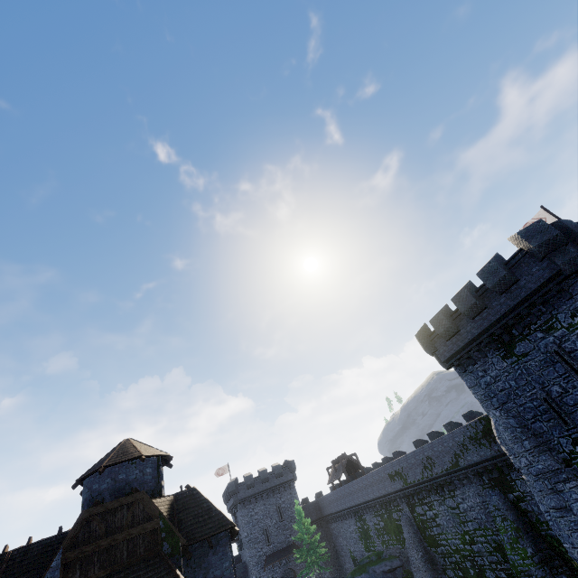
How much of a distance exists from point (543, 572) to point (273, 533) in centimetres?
3745

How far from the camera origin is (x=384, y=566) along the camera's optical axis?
30.2 m

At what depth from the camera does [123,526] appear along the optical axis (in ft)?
51.6

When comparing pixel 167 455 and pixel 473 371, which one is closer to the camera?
pixel 473 371

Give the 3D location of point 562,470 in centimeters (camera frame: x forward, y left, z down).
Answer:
(1570, -1484, 988)

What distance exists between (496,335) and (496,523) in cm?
1497

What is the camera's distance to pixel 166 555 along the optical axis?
598 inches

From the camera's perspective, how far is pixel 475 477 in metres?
23.7

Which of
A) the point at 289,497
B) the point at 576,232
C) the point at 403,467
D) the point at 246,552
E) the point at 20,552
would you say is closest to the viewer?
the point at 576,232

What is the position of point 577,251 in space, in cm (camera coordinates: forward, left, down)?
(1526, -1523, -198)

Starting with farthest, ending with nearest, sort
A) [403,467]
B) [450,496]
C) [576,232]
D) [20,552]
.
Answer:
[403,467], [450,496], [20,552], [576,232]

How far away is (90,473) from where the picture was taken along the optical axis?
1970 cm

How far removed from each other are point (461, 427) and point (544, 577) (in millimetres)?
9140

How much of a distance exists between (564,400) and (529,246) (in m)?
8.48

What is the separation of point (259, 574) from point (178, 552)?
3700cm

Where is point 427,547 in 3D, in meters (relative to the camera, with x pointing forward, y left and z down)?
(29.23, -14.02, 26.17)

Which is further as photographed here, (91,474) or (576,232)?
(91,474)

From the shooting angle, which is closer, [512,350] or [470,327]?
[512,350]

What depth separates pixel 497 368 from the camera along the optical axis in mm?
18516

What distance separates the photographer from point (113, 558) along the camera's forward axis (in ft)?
48.7

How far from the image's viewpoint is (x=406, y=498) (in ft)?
103

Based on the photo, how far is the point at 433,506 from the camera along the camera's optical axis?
28031 mm

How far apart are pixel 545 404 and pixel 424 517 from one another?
21250 millimetres
